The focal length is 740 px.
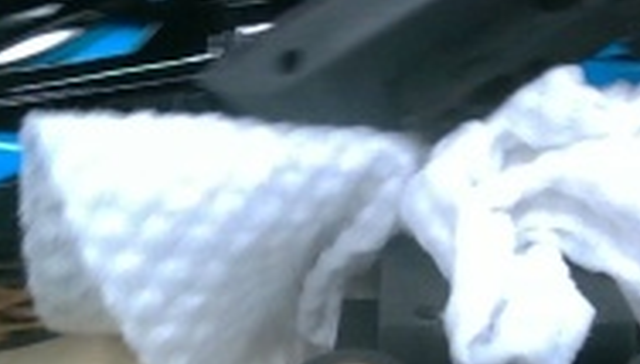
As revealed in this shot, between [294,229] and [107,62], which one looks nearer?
[294,229]

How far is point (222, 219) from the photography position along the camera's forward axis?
7.1cm

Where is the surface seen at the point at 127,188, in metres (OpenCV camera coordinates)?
(-0.017, 0.001, 0.069)

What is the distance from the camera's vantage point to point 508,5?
68 millimetres

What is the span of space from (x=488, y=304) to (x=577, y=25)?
0.091 feet

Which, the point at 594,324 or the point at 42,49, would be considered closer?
the point at 594,324

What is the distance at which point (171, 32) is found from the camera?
97 millimetres

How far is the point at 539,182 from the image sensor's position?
0.075 m

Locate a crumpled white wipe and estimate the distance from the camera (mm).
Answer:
(566,178), 73 mm

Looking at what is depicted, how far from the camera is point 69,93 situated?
0.309ft

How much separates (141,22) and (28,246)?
35mm

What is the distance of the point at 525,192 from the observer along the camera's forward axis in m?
0.076

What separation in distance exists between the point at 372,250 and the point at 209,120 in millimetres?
22

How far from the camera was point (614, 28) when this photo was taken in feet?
0.229

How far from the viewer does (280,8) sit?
9.8cm

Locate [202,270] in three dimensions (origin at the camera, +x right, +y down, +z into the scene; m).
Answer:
(-0.011, 0.008, 0.071)

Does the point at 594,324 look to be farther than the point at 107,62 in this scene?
No

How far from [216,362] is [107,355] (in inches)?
1.37
